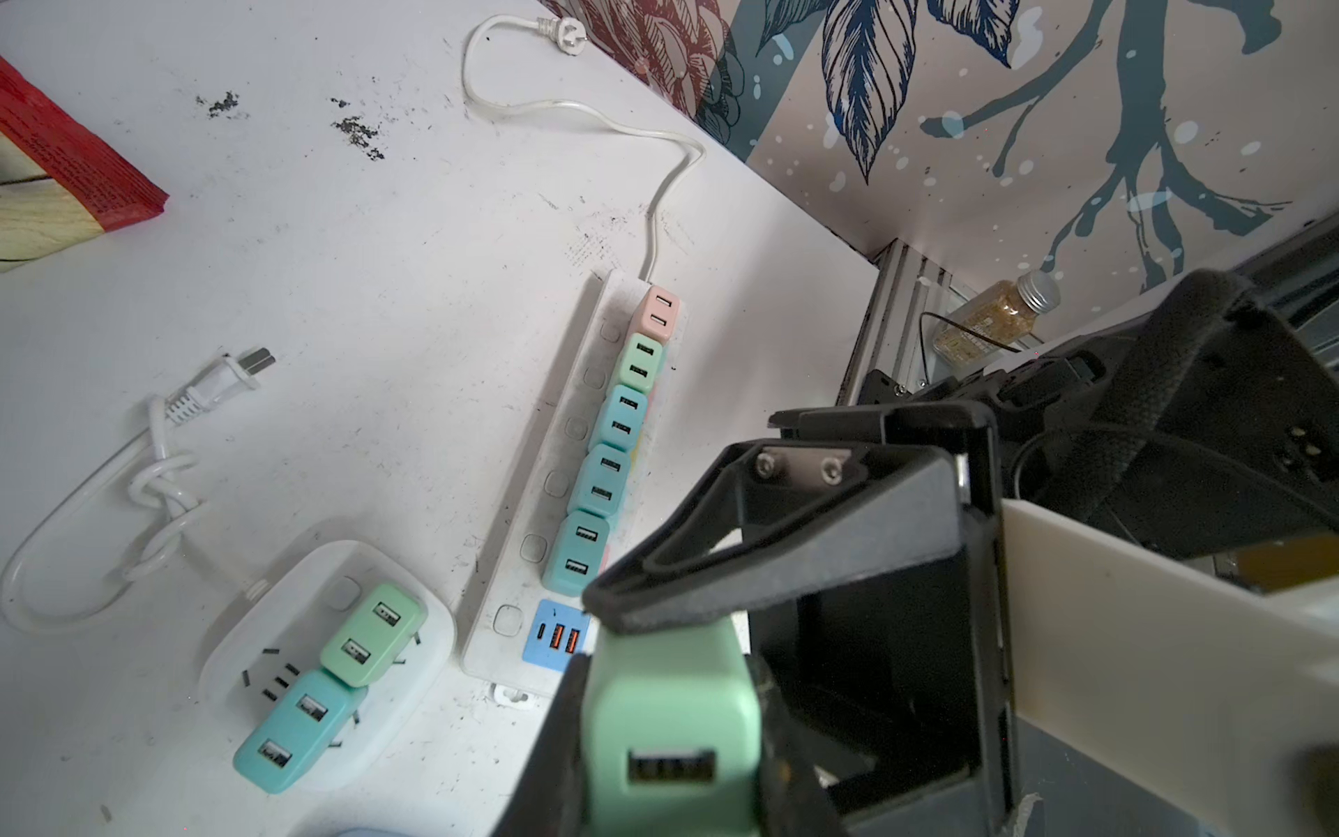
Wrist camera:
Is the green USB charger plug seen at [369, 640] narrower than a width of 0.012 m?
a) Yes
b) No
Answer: b
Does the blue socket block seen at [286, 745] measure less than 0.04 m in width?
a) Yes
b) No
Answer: a
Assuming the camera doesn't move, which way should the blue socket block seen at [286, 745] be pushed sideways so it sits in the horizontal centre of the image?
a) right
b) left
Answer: a
